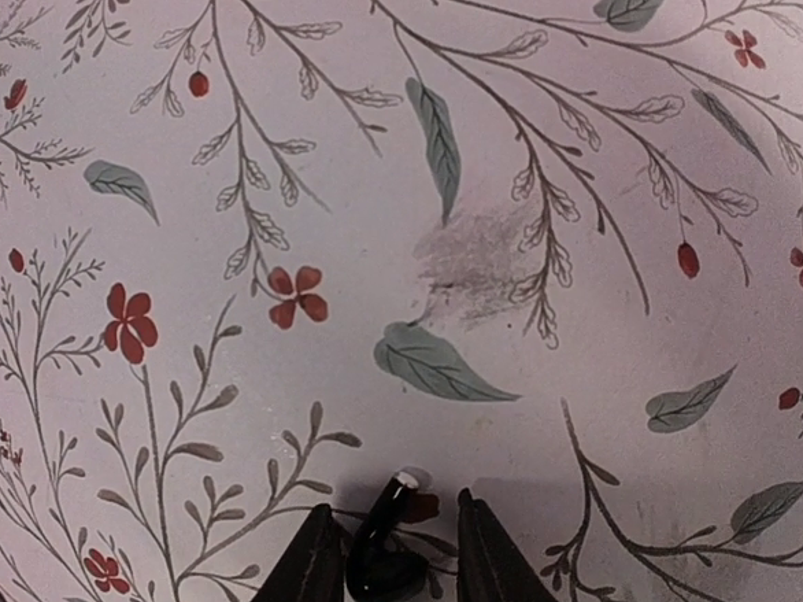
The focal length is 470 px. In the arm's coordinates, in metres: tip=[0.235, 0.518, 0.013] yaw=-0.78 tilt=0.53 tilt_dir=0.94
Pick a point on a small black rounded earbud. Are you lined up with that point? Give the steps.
Small black rounded earbud: at (383, 576)
Spot straight below the gripper: (399, 520)
Offset right in the picture ≈ -0.004 m
Offset up in the picture ≈ -0.013 m
Picture right, in the arm's axes = (cos(yaw), sin(yaw)) = (cos(-0.78), sin(-0.78)) = (0.711, -0.703)
Picture up, in the arm's axes = (-sin(yaw), cos(yaw)) = (0.703, 0.711)
Move = offset right * picture right + offset up * picture up = -0.004 * (0.711, -0.703) + (-0.013) * (0.703, 0.711) = (-0.012, -0.006) m
Goal = tip + move = (0.235, 0.518) + (-0.012, -0.006) = (0.223, 0.512) m
Length of the move = sqrt((-0.012)^2 + (-0.006)^2) = 0.013 m
Lined up (within 0.02 m)? 0.013 < 0.02, so yes
